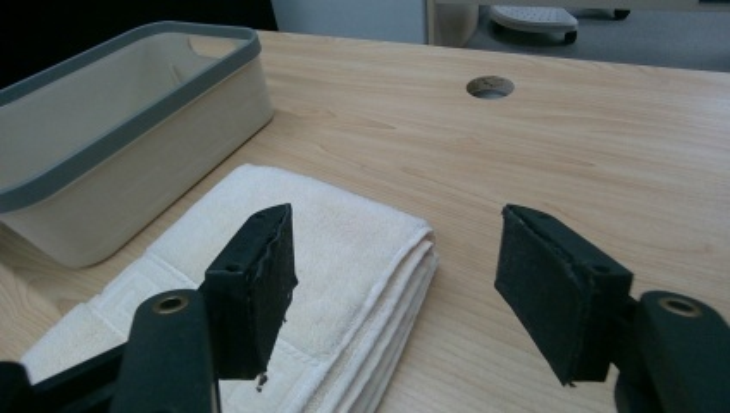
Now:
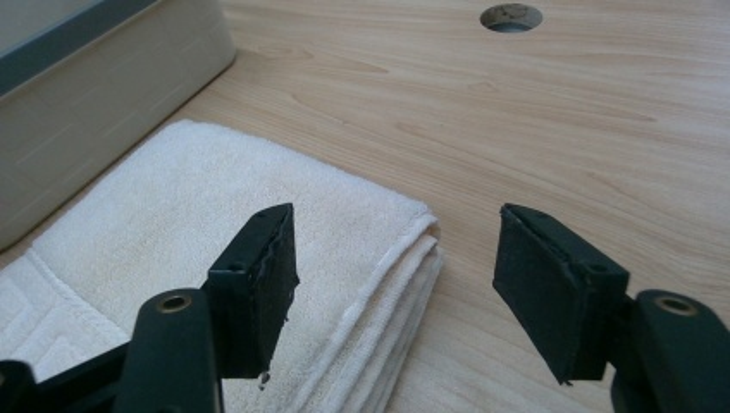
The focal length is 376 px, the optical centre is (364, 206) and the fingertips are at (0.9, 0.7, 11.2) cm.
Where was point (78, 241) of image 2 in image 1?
[188, 244]
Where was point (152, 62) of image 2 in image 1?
[216, 121]
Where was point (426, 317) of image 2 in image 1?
[422, 311]
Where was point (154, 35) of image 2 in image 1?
[220, 101]
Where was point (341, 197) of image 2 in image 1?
[367, 215]
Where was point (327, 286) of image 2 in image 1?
[348, 279]
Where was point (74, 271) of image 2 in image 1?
[187, 263]
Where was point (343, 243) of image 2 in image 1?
[367, 245]
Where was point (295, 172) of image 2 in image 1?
[335, 199]
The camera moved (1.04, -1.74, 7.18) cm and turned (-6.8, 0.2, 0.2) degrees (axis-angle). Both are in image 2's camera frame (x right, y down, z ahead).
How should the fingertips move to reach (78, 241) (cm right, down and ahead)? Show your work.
Match in image 1: (188, 244)
Lens distortion: small
Without the rotation = (188, 244) rotated by (6.8, -0.2, -0.2) degrees = (187, 200)
Shift in x = 187 - 78 = 109 px
Pixels from centre = 187 - 364 = -177 px
Depth = (focal length * move right - pixels from centre * move ahead) / shift = (376 * 1.04 - (-177) * 7.18) / 109 = (391.04 - (-1270.86)) / 109 = 1661.9 / 109 = 15.2 cm
Right of the camera: about -11.7 cm
Down from the camera: about 1.5 cm
From the fingertips = (right, down, depth) - fingertips = (-11.7, 1.5, 15.2) - (0.9, 0.7, 11.2) = (-12.6, 0.8, 4.0) cm
If I closed now, would that point be between the fingertips? no
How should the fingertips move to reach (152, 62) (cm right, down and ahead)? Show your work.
Match in image 1: (216, 121)
Lens distortion: small
Without the rotation = (216, 121) rotated by (6.8, -0.2, -0.2) degrees = (209, 73)
Shift in x = 209 - 152 = 57 px
Pixels from centre = 209 - 364 = -155 px
Depth = (focal length * move right - pixels from centre * move ahead) / shift = (376 * 1.04 - (-155) * 7.18) / 57 = (391.04 - (-1112.9)) / 57 = 1503.94 / 57 = 26.4 cm
Right of the camera: about -15.1 cm
Down from the camera: about -10.1 cm
From the fingertips = (right, down, depth) - fingertips = (-15.1, -10.1, 26.4) - (0.9, 0.7, 11.2) = (-16.0, -10.8, 15.2) cm
If I closed now, would that point be between the fingertips? no
